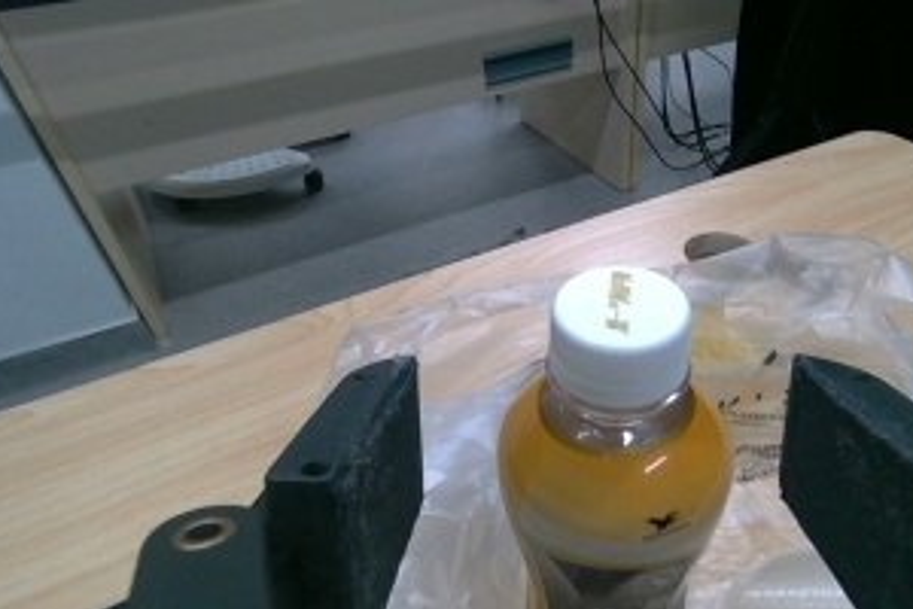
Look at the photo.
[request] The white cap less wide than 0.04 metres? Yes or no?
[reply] yes
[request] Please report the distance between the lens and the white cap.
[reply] 0.137 metres
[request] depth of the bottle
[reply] 0.145 metres
